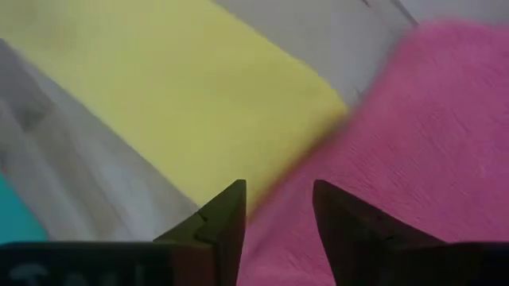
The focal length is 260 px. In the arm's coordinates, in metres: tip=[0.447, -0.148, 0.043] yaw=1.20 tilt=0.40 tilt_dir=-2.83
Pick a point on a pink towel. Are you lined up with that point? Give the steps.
Pink towel: at (416, 157)
Going straight down, the gripper lands at: (292, 171)
Error right in the picture ≈ 0.063 m
Error up in the picture ≈ 0.011 m
Picture right, in the arm's axes = (cos(yaw), sin(yaw)) = (cos(1.20), sin(1.20)) = (0.362, 0.932)
Picture up, in the arm's axes = (-sin(yaw), cos(yaw)) = (-0.932, 0.362)
Move = error right × picture right + error up × picture up = 0.063 × (0.362, 0.932) + 0.011 × (-0.932, 0.362) = (0.013, 0.063) m
New position = tip + move = (0.447, -0.148) + (0.013, 0.063) = (0.460, -0.085) m
Length of the move = √(0.013² + 0.063²) = 0.064 m
Lined up (within 0.02 m)? 0.064 ≥ 0.02, so no
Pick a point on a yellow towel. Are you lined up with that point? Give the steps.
Yellow towel: at (221, 108)
Going straight down, the gripper lands at: (292, 171)
Error right in the picture ≈ -0.045 m
Error up in the picture ≈ 0.038 m
Picture right, in the arm's axes = (cos(yaw), sin(yaw)) = (cos(1.20), sin(1.20)) = (0.362, 0.932)
Picture up, in the arm's axes = (-sin(yaw), cos(yaw)) = (-0.932, 0.362)
Move = error right × picture right + error up × picture up = -0.045 × (0.362, 0.932) + 0.038 × (-0.932, 0.362) = (-0.052, -0.028) m
New position = tip + move = (0.447, -0.148) + (-0.052, -0.028) = (0.395, -0.176) m
Length of the move = √((-0.052)² + (-0.028)²) = 0.059 m
Lined up (within 0.02 m)? 0.059 ≥ 0.02, so no
